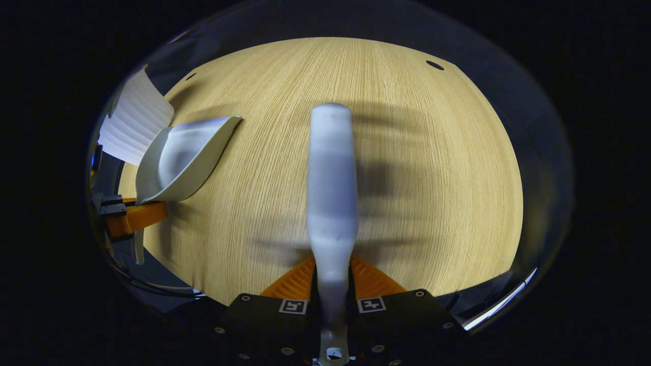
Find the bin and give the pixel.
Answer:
(135,124)

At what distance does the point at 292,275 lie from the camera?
0.342ft

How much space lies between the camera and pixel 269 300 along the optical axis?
0.221 feet

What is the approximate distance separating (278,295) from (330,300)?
0.119 ft

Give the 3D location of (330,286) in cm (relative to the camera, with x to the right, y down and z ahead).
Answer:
(0.3, 7.7, 9.2)

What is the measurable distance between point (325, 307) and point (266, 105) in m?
0.271

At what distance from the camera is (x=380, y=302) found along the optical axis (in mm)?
63

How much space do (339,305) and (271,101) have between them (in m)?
0.278

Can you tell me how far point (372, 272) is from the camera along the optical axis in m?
0.104

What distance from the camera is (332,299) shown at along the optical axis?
0.088 m

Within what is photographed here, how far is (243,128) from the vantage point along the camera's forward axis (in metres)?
0.191

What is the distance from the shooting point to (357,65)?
208mm

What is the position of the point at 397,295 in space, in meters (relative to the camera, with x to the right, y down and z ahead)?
(0.041, 0.070, 0.066)

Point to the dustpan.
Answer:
(183, 157)

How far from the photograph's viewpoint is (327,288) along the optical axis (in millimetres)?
91
